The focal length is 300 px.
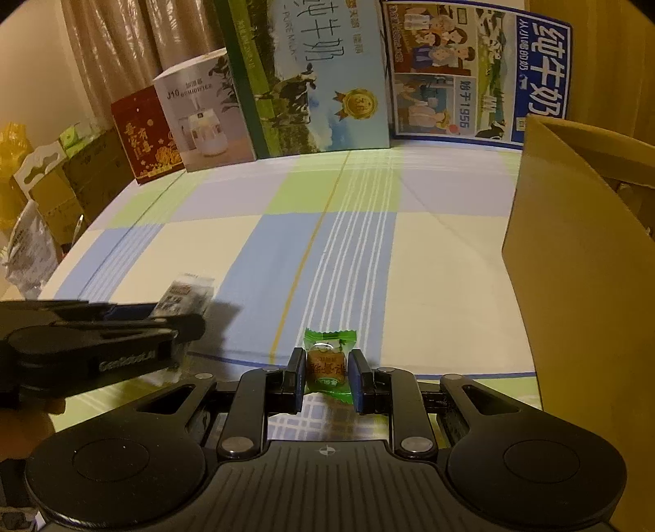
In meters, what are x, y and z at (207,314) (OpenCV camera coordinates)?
(-0.102, 0.026, 0.248)

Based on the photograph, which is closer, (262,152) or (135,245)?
(135,245)

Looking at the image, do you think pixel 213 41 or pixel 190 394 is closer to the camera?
pixel 190 394

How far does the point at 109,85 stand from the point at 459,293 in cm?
194.0

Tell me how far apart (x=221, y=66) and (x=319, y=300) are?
35.3 cm

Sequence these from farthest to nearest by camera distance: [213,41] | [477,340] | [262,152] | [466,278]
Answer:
[213,41]
[262,152]
[466,278]
[477,340]

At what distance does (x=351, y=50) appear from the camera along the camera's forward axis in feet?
0.996

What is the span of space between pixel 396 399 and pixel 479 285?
18.2 centimetres

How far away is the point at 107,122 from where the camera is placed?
126.7 cm

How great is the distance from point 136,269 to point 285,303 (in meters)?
0.203

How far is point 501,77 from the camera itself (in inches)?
11.95

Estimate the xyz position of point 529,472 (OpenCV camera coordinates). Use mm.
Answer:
(40, 37, 42)

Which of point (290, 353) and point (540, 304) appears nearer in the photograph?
point (540, 304)

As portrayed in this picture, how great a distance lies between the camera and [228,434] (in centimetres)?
6.0

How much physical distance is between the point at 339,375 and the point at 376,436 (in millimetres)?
60

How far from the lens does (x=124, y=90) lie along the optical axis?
1148mm

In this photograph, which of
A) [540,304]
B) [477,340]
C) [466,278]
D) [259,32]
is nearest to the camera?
[540,304]

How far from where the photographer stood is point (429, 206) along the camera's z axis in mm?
300

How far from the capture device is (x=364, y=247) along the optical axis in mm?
273

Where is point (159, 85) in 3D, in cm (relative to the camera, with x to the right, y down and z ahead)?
(-25.5, -30.3, 34.4)

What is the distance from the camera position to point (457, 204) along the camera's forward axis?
0.298 metres

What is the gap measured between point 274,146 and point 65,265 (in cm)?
38.8

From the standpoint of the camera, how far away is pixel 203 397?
0.251 ft
